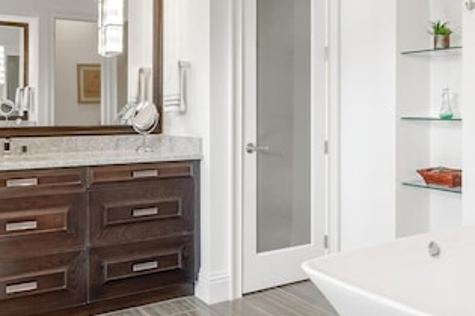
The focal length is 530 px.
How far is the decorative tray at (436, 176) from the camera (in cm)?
310.4
